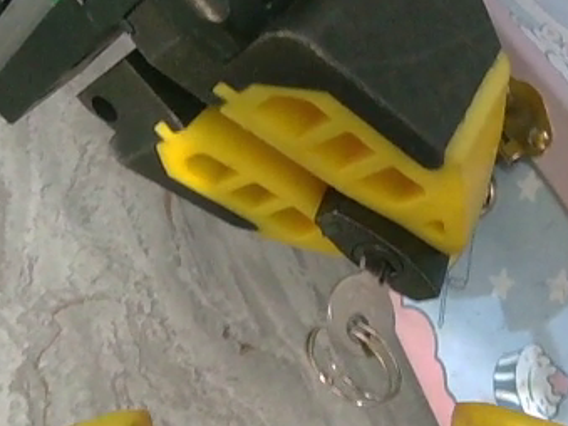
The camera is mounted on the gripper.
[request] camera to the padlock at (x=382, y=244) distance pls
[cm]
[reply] 13.1
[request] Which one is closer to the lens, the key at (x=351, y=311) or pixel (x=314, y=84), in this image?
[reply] pixel (x=314, y=84)
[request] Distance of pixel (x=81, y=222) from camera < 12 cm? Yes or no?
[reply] No
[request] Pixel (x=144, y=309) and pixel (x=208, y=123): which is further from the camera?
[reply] pixel (x=144, y=309)
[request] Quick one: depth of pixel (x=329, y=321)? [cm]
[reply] 21.7
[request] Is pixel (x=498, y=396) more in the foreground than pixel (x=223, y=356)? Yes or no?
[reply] Yes
